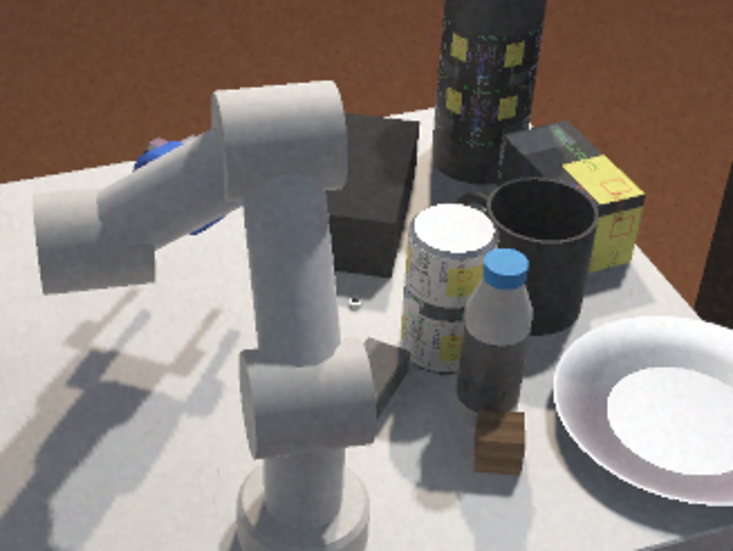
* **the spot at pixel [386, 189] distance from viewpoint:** 110.6 cm
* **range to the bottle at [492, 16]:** 110.9 cm
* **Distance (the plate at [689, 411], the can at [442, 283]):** 21.2 cm
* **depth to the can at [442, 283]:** 95.6 cm
